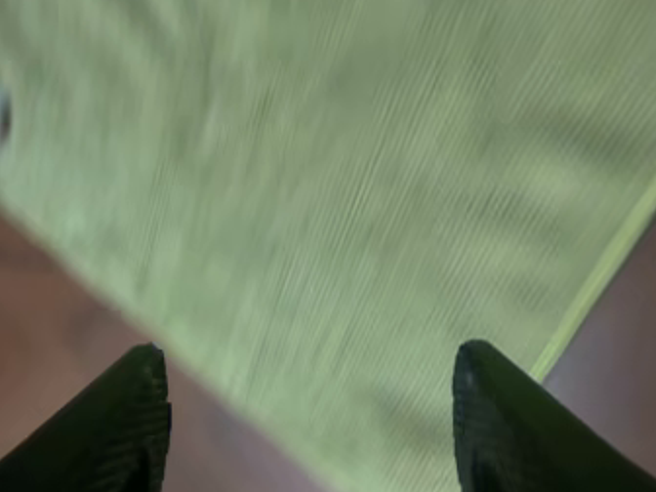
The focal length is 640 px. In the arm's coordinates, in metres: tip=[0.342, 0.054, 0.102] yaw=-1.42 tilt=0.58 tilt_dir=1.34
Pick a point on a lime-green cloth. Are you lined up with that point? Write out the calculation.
Lime-green cloth: pixel (375, 36)
Going straight down, the gripper lands at: (505, 203)
Error right in the picture: about -0.044 m
Error up in the picture: about 0.049 m
Picture right, in the arm's axes = (cos(yaw), sin(yaw)) = (cos(-1.42), sin(-1.42)) = (0.150, -0.989)
Picture up, in the arm's axes = (-sin(yaw), cos(yaw)) = (0.989, 0.150)
Move = error right * picture right + error up * picture up = -0.044 * (0.150, -0.989) + 0.049 * (0.989, 0.150) = (0.042, 0.051) m
Goal = tip + move = (0.342, 0.054) + (0.042, 0.051) = (0.384, 0.105) m
Distance to move = sqrt(0.042^2 + 0.051^2) = 0.066 m
Lined up (within 0.02 m)? 0.066 >= 0.02, so no
